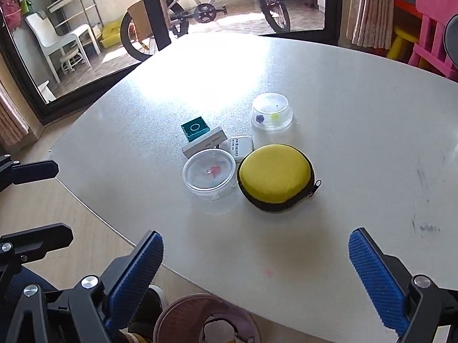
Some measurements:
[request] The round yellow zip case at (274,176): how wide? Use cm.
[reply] It's about 7.5 cm across.
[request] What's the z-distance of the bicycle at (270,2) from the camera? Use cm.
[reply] It's 139.5 cm away.
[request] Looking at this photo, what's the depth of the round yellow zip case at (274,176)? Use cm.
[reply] 23.8 cm.
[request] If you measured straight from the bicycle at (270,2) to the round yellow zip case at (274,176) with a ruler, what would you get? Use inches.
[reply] 64.9 in or so.
